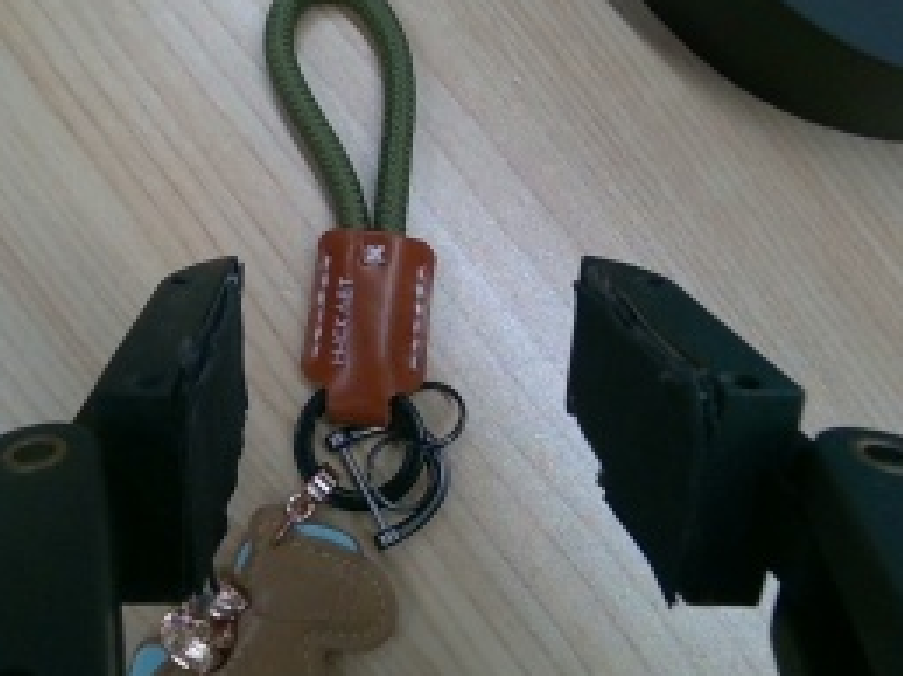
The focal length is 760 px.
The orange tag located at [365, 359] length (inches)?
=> It's about 1.6 in long.
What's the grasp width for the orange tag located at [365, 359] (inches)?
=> My estimate is 1.0 in.
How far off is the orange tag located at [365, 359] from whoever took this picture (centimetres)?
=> 15.6 cm or so.
